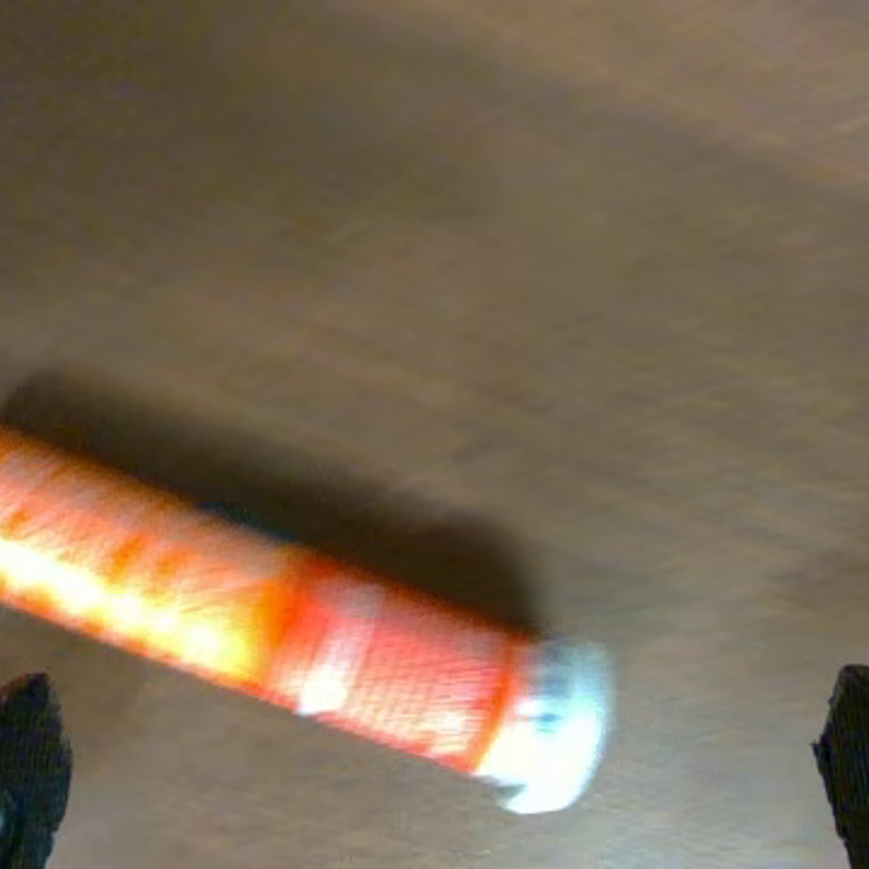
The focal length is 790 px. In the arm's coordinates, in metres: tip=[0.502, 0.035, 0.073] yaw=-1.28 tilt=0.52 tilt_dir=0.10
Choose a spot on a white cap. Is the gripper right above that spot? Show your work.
White cap: at (544, 751)
Where the gripper would land: (417, 632)
Error right in the image: about 0.024 m
Error up in the image: about -0.023 m
Image right, in the arm's axes = (cos(yaw), sin(yaw)) = (cos(-1.28), sin(-1.28)) = (0.287, -0.958)
Image up, in the arm's axes = (-sin(yaw), cos(yaw)) = (0.958, 0.287)
Move = error right * image right + error up * image up = 0.024 * (0.287, -0.958) + (-0.023) * (0.958, 0.287) = (-0.015, -0.030) m
Target = tip + move = (0.502, 0.035) + (-0.015, -0.030) = (0.487, 0.005) m
Length of the move = sqrt((-0.015)^2 + (-0.030)^2) = 0.034 m
Lined up (within 0.02 m)? 0.034 >= 0.02, so no
